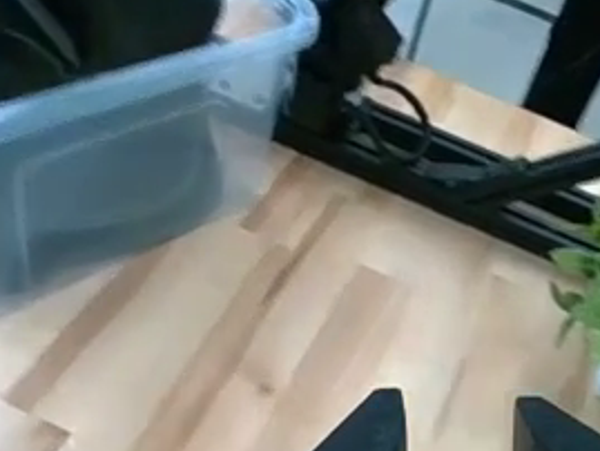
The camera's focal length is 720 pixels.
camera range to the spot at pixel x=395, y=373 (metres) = 0.448
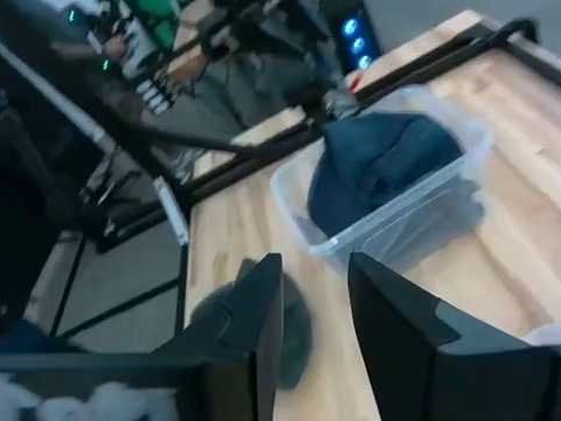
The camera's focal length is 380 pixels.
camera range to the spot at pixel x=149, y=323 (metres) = 1.992
